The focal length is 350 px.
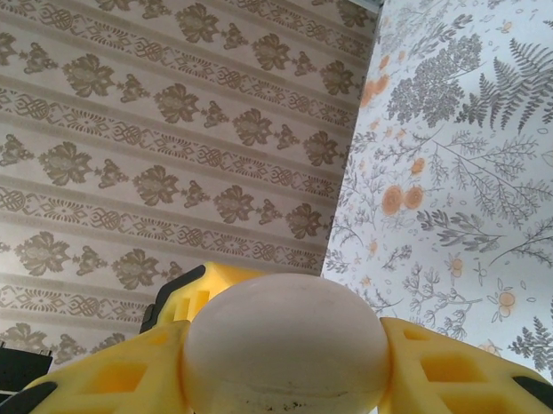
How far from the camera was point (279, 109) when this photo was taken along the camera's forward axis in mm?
638

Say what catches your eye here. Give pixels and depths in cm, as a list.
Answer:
- case (285, 346): 6.8 cm

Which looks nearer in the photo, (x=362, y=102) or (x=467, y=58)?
(x=467, y=58)

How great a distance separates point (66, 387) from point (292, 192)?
59.4 centimetres

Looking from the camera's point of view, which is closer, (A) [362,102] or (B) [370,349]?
(B) [370,349]

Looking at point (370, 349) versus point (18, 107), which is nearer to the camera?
point (370, 349)

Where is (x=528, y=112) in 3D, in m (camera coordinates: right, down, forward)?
(0.220, -0.083, 0.298)

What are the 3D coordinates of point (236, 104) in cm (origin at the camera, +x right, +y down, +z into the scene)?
(-7.0, -18.1, 61.3)

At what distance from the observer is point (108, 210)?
554mm

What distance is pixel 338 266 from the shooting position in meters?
0.54

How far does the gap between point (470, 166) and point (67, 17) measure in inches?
23.64

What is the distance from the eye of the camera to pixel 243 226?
2.047 feet

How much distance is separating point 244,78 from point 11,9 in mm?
352

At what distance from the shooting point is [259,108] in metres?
0.63

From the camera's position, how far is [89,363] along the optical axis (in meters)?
0.07

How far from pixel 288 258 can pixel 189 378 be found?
0.58m

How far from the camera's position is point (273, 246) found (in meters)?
0.64

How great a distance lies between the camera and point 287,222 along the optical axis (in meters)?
0.65
